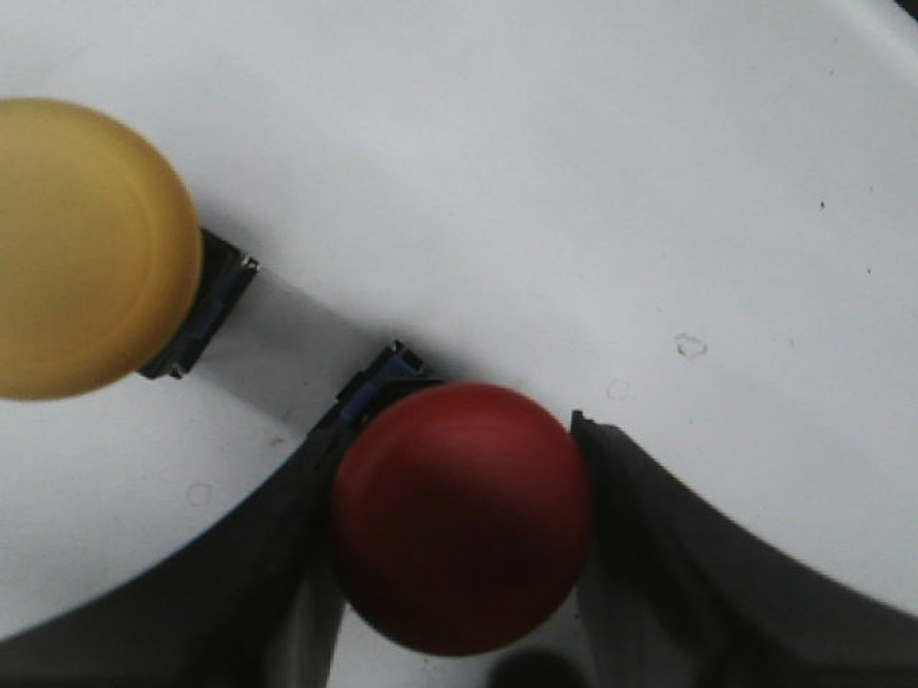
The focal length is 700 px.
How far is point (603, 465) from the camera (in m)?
0.11
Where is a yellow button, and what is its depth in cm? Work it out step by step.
Position in the image: (101, 235)
Opposite edges: (101, 113), (101, 384)
Size in pixels = 384 - 113 = 271 px
Real size ≈ 3.4 cm
Depth = focal length × real size / size in pixels = 700 × 3.4 / 271 = 8.8 cm
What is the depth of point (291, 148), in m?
0.17
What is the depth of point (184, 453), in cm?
16.1
